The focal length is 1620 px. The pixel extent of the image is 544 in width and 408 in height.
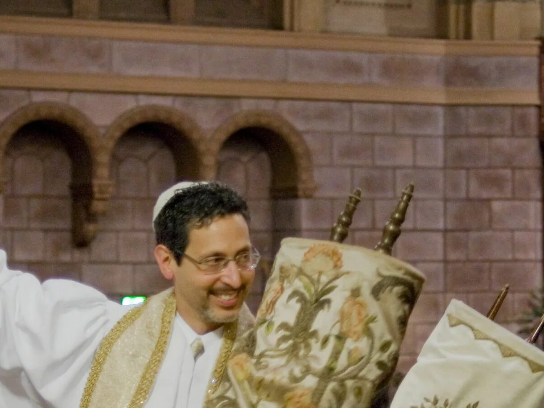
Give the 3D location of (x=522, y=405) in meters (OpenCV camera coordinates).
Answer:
(0.50, 0.40, 3.21)

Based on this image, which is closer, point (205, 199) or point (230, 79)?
point (205, 199)

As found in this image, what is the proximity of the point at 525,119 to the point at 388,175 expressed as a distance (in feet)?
4.67

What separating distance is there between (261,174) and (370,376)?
1299 cm

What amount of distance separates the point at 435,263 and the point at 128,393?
12.6 metres

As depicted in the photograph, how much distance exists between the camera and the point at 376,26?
52.0 feet

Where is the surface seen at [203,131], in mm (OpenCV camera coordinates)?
(-620, -661, 14896)

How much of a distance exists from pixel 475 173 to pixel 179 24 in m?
3.14

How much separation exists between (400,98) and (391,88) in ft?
0.41

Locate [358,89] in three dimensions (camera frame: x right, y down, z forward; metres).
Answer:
(0.82, -1.08, 15.39)

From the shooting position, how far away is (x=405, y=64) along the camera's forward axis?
1558 centimetres

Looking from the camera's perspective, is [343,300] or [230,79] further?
[230,79]

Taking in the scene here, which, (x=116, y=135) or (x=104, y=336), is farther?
(x=116, y=135)

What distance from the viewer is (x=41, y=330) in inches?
118

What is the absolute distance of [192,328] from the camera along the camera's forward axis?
3023 mm

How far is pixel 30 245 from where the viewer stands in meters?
14.9

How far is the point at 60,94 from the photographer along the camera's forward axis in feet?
47.7

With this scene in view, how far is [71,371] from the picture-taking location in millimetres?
3012

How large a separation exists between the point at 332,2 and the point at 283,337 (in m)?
13.2

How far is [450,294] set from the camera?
1541 centimetres

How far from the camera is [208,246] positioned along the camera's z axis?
2.91 m
